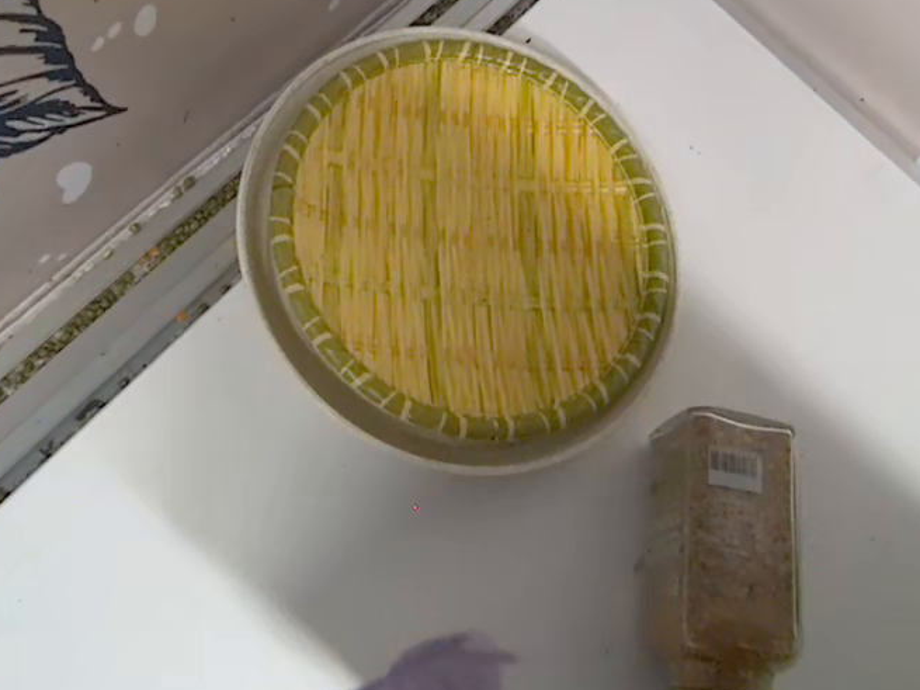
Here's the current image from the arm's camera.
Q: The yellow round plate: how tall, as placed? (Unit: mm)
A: 29
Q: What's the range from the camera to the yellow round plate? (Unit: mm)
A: 422
